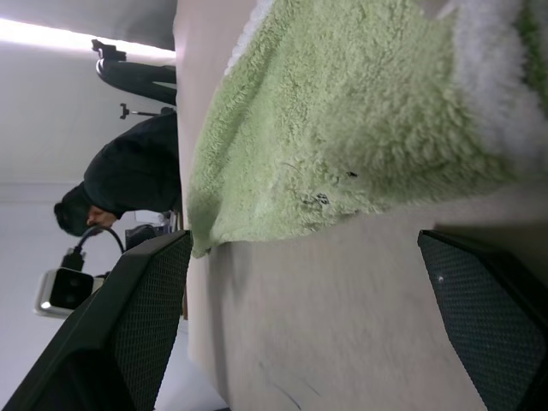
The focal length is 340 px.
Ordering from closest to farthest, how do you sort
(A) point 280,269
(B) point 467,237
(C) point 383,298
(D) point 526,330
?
(D) point 526,330 < (B) point 467,237 < (C) point 383,298 < (A) point 280,269

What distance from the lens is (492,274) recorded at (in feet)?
0.224

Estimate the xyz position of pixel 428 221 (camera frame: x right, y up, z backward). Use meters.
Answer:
(0.042, -0.004, -0.089)

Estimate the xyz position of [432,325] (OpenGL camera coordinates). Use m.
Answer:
(0.049, -0.036, -0.101)

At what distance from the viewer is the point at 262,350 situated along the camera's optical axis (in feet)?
0.780

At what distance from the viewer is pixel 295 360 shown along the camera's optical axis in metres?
0.190

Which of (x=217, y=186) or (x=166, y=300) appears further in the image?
(x=217, y=186)

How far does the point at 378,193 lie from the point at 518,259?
0.113ft

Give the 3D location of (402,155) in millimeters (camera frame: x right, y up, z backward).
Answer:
(30, 11, -75)

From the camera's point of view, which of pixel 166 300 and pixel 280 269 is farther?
pixel 280 269

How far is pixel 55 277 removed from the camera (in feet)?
1.052

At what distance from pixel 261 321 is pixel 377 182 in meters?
0.179

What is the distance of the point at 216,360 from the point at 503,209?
35.4 cm

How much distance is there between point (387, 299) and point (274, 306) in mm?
110

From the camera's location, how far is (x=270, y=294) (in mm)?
223

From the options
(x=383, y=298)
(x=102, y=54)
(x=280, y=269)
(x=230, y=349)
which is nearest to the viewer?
(x=383, y=298)

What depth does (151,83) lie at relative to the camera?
3.017 ft

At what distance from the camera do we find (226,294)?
1.069 ft

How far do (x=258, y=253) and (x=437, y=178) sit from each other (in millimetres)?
173

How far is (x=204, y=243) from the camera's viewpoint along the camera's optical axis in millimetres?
332

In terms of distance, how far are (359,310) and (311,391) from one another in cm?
6.8

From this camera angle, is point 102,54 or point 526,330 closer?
point 526,330

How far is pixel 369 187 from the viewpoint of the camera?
9.2 centimetres
